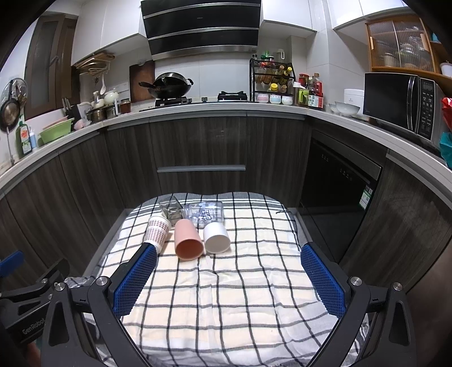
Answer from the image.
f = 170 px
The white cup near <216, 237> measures 6.3 cm across.
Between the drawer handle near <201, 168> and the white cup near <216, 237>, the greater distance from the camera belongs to the drawer handle.
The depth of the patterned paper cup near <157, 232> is 43.3 cm.
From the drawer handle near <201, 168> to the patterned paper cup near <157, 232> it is 70.9 cm.
